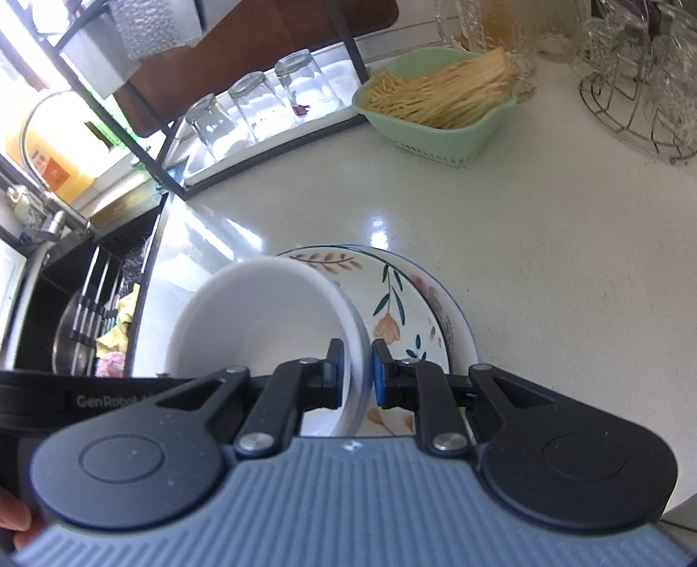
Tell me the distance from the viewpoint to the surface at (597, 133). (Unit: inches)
Roughly 9.3 inches

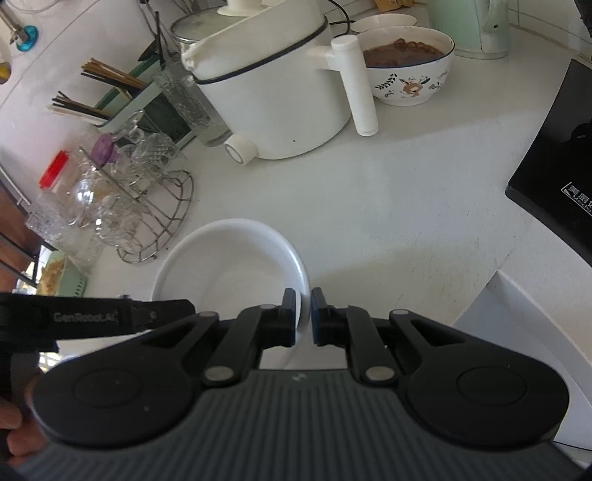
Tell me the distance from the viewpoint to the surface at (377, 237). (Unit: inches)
Roughly 9.2 inches

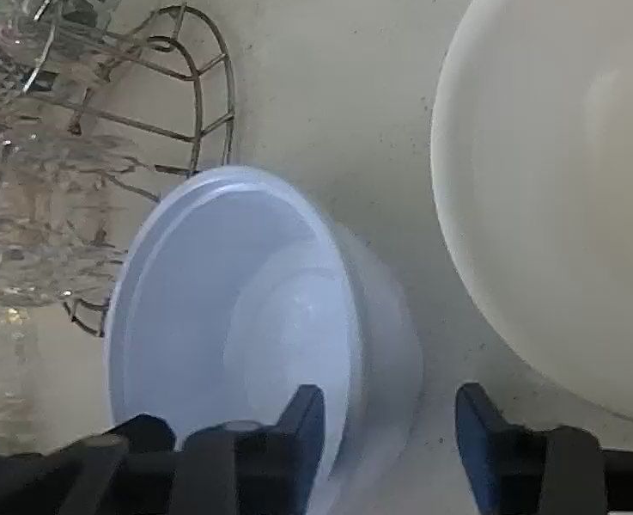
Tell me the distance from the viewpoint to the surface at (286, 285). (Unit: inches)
Roughly 8.5 inches

